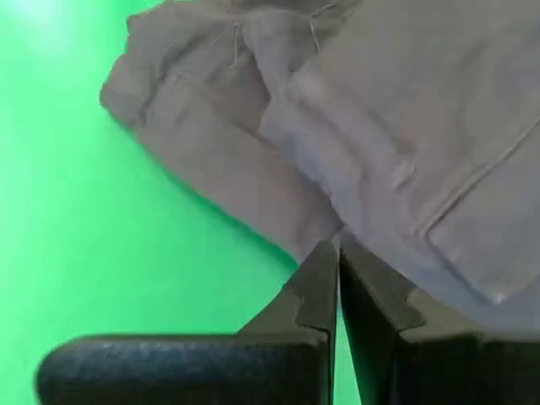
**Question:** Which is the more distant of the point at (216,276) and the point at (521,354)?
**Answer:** the point at (216,276)

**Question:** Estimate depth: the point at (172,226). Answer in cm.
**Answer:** 22.2 centimetres

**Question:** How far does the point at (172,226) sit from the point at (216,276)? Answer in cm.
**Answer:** 4.1 centimetres

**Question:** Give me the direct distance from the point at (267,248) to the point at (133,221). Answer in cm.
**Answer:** 8.3 centimetres

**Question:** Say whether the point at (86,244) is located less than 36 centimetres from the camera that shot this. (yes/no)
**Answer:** yes

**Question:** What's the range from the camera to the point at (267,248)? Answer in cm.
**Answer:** 21.4 centimetres

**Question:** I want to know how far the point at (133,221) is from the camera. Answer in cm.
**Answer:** 22.6 centimetres

